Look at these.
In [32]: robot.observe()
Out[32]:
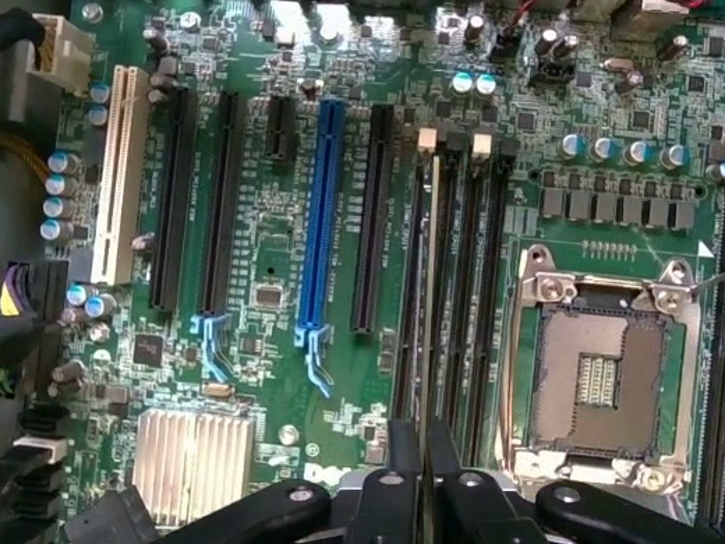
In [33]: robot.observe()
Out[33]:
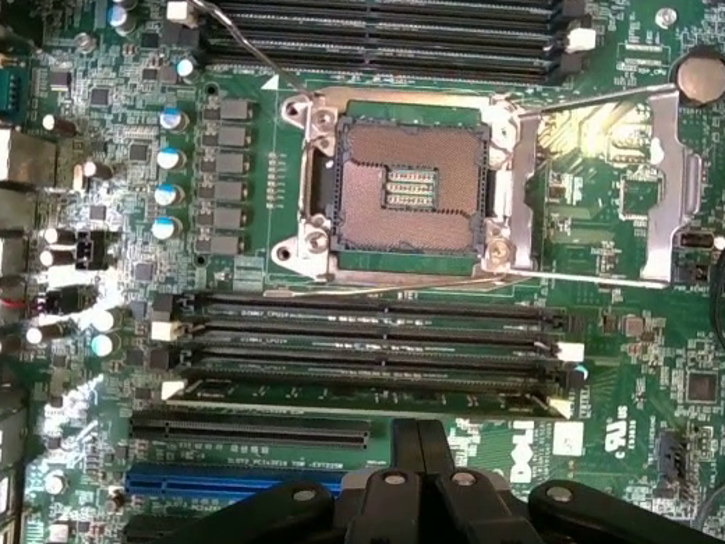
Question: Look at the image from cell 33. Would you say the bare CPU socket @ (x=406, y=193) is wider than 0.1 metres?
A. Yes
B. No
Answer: B

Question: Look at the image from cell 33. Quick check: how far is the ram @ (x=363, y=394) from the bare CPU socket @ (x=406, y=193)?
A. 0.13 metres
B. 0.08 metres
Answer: B

